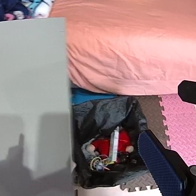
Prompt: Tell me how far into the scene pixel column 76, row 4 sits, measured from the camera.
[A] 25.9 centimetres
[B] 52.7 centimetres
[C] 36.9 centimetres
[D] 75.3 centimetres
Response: D

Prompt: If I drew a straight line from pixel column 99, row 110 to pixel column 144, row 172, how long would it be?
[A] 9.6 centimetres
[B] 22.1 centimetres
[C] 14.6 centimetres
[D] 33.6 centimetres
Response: D

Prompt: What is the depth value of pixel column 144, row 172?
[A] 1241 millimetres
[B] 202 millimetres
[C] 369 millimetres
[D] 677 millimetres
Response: D

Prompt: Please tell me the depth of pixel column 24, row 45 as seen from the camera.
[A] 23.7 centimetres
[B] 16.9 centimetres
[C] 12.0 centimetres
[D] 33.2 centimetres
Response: A

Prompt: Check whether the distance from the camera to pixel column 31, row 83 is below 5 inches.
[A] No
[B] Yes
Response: A

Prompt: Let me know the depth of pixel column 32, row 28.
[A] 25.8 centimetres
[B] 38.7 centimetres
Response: A

